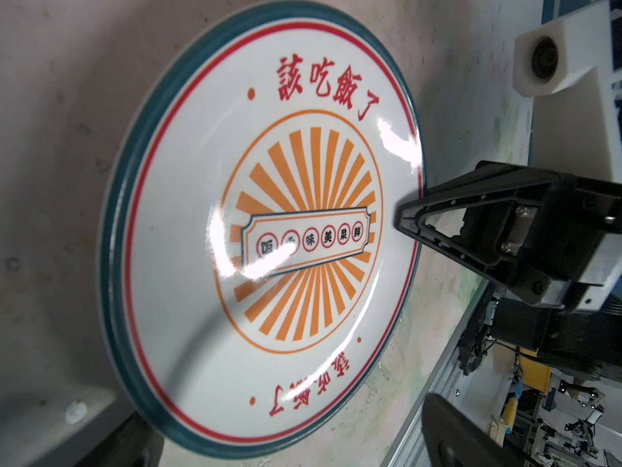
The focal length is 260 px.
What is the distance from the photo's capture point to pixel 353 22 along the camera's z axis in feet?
0.367

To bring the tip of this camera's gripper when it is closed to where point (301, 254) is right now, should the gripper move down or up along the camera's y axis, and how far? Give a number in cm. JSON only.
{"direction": "up", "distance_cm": 4.6}

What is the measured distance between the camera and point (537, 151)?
0.176m

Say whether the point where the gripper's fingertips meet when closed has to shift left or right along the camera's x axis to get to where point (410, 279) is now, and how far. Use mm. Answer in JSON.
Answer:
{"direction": "right", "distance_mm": 76}

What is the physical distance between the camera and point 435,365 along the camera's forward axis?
0.317 meters

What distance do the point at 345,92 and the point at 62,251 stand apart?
11.8 centimetres

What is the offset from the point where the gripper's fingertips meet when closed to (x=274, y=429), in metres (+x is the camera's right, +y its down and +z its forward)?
(-0.011, 0.029, 0.025)

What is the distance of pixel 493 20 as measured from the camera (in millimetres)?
280

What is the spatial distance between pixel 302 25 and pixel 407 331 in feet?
0.760

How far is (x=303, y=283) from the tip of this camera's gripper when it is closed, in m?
0.049

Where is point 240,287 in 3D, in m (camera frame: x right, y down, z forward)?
(-0.028, 0.020, 0.101)

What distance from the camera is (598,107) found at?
5.55 inches

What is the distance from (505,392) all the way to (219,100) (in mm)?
1014

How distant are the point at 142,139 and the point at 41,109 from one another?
28mm

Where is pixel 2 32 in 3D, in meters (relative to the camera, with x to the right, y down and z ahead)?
(-0.071, -0.044, 0.059)

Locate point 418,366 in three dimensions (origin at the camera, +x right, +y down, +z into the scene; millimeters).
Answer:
(112, 133, 277)

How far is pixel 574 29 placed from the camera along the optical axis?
13.5 cm

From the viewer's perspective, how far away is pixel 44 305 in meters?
0.068

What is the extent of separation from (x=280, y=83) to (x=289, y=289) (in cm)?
7.9

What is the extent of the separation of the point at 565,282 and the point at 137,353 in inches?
8.02

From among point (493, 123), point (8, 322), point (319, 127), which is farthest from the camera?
point (493, 123)

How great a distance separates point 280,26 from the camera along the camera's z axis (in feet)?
0.297

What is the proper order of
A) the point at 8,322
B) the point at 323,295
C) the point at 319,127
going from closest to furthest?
the point at 8,322 < the point at 319,127 < the point at 323,295

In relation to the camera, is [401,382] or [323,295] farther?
[401,382]

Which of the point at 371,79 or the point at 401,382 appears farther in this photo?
the point at 401,382

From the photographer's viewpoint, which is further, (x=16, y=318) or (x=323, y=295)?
(x=323, y=295)

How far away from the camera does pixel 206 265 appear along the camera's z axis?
3.41 inches
